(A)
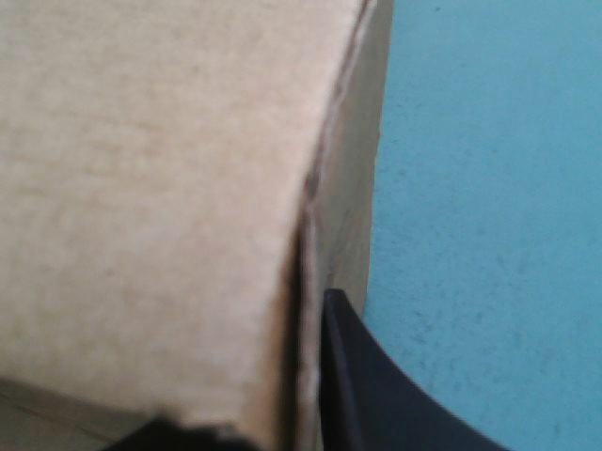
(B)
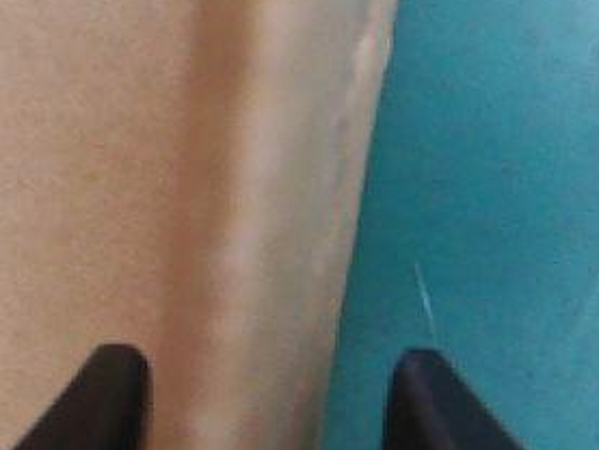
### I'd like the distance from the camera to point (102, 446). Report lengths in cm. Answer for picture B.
Around 9.5 cm.

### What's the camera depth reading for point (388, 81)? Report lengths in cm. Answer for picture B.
About 14.8 cm.

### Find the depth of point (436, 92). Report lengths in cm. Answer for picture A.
Point (436, 92) sits about 28.5 cm away.

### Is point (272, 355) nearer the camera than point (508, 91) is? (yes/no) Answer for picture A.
yes

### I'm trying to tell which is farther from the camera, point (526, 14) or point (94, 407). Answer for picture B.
Point (526, 14) is deeper.

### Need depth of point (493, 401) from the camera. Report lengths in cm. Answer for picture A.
20.8 cm.

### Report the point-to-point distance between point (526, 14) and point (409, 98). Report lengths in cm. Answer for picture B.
Roughly 1.9 cm in a straight line.

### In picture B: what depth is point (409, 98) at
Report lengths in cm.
14.8 cm.

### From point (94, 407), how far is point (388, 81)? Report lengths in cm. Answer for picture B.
About 6.7 cm.

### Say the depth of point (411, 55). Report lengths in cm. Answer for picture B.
Estimated at 14.6 cm.

